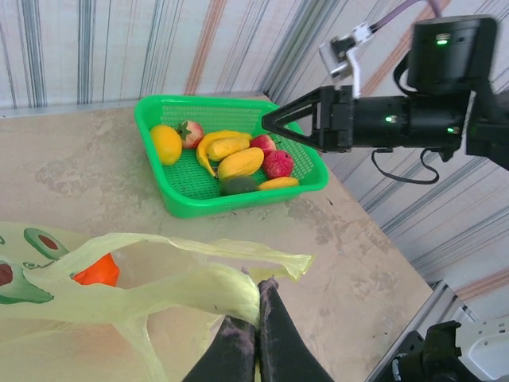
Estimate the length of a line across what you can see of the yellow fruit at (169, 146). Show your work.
Real size ~ 8.0 cm
Endpoints: (160, 124), (175, 161)
Size in pixels = sqrt((175 - 160)**2 + (161 - 124)**2) = 40 px
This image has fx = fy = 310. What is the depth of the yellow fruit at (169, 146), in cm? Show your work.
Distance from the camera = focal length * real size / size in pixels = 310 * 8.0 / 40 = 62.0 cm
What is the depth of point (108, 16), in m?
0.56
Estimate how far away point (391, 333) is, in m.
0.60
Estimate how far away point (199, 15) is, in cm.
66.5
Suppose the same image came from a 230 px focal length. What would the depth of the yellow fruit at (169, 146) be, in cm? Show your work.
Distance from the camera = focal length * real size / size in pixels = 230 * 8.0 / 40 = 46.0 cm
